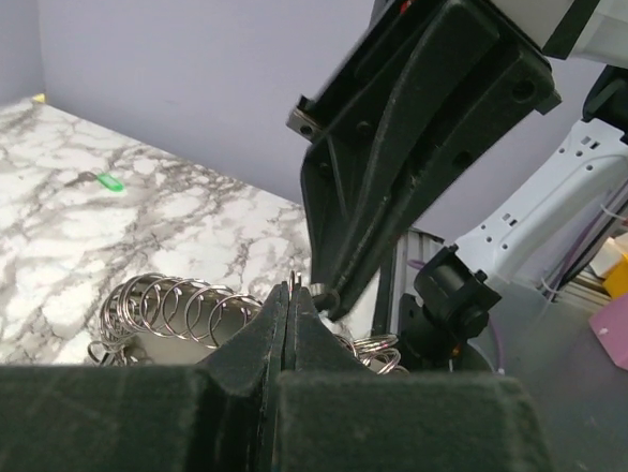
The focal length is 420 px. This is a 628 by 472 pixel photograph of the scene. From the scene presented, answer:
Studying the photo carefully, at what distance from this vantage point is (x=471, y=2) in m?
0.139

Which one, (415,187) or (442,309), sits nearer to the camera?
(415,187)

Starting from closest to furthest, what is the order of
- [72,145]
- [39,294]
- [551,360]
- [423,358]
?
[39,294], [423,358], [551,360], [72,145]

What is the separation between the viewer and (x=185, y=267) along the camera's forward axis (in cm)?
54.8

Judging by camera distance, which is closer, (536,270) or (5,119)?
(5,119)

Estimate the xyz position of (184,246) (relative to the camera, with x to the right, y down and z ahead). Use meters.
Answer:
(-0.179, 0.014, 0.581)

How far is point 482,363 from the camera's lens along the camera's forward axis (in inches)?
22.78

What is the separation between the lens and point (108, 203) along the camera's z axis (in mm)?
602

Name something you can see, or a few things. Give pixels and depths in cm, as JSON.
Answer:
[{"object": "green key", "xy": [106, 181], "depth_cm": 64.3}]

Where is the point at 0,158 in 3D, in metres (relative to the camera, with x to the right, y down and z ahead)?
(-0.462, -0.114, 0.609)

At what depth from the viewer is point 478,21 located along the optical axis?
5.51 inches

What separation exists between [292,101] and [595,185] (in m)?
0.481

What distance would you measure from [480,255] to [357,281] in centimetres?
33.4

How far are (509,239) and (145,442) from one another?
46.7 centimetres

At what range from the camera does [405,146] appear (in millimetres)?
158

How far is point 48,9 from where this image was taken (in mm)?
734

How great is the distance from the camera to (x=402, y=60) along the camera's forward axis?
0.156 metres

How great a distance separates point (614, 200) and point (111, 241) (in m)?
0.763
